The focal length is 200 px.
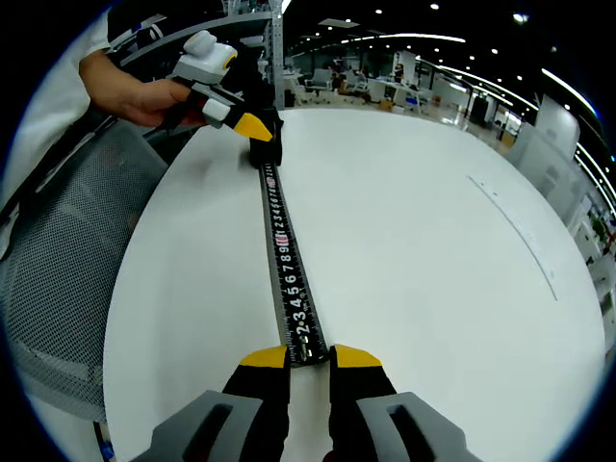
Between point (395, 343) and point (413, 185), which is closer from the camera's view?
point (395, 343)

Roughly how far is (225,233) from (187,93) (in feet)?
0.61

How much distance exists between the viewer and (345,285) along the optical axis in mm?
159

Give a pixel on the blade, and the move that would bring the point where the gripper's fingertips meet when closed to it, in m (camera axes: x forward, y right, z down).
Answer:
(285, 260), offset (0.033, -0.024, -0.049)

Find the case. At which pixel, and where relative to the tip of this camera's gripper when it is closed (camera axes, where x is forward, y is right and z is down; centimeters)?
(267, 149), offset (12.5, -6.4, -19.0)

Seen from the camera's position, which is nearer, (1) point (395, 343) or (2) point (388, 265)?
(1) point (395, 343)

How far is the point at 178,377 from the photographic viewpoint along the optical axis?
0.10 metres

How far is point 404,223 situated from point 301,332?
161 mm

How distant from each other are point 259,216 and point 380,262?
0.13m

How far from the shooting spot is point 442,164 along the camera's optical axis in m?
0.32

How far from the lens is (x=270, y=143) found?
0.808ft

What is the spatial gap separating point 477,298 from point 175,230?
0.33m

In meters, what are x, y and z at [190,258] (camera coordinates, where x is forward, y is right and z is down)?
(0.168, -0.114, 0.013)

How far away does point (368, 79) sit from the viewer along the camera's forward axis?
3316 millimetres

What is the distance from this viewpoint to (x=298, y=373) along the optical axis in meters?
0.12

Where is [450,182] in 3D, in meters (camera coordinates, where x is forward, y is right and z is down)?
(0.278, 0.239, -0.107)

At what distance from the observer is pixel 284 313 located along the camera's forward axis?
0.12 meters

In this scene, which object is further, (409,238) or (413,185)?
(413,185)

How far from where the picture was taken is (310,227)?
196 millimetres
